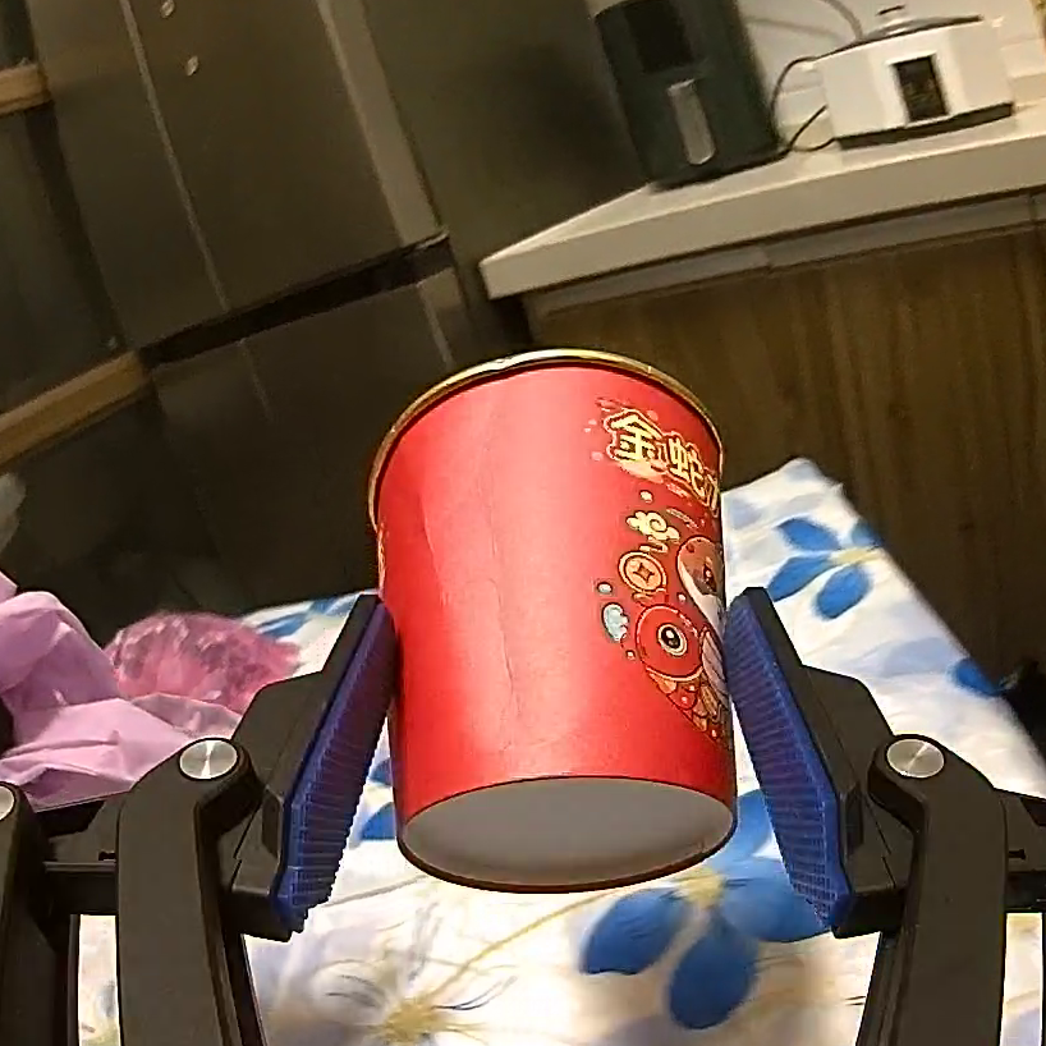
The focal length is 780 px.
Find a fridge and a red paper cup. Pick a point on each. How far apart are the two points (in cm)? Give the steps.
Fridge: pixel (316, 40), depth: about 78.0 cm
Red paper cup: pixel (544, 496), depth: about 11.9 cm
Difference across the image: about 51.8 cm
Depth difference = 78.0 - 11.9 = 66.1 cm
Total distance = sqrt(difference across the image^2 + depth difference^2) = sqrt(51.8^2 + 66.1^2) = 84.0 cm
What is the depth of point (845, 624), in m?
0.358
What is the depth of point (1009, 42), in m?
0.977
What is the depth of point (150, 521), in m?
1.338
